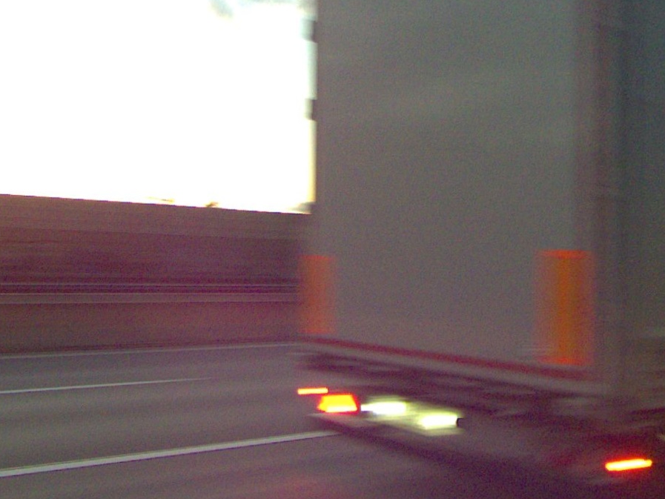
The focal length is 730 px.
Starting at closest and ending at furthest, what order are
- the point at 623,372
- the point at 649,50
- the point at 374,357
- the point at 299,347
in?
the point at 374,357 → the point at 299,347 → the point at 623,372 → the point at 649,50

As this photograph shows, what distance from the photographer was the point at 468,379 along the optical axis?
10.4 ft

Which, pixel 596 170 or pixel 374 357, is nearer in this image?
pixel 374 357

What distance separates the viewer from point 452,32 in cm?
306

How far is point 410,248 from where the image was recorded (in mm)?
2929

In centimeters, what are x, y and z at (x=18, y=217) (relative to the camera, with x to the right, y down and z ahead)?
(-1505, -151, 3351)

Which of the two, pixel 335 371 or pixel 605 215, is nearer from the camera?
pixel 335 371

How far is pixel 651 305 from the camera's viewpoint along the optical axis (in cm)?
401

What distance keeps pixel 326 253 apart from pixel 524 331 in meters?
1.00

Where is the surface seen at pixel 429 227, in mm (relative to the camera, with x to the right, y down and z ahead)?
(363, -81, 2885)

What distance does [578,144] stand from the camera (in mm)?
3631

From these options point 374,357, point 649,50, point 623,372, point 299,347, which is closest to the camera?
point 374,357

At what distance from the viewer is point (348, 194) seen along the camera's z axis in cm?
288

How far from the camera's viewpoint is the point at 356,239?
2.91m

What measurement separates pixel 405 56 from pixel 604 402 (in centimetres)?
190

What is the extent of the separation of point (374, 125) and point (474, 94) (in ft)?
1.74

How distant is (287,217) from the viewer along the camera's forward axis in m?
3.24

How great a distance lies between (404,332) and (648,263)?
5.32 ft

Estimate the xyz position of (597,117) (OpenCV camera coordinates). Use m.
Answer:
(1.25, -0.60, 3.71)

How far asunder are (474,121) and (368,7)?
655mm

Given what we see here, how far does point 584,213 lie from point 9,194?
3397 cm

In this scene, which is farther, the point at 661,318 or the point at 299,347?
the point at 661,318

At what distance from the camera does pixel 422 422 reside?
2.82 metres
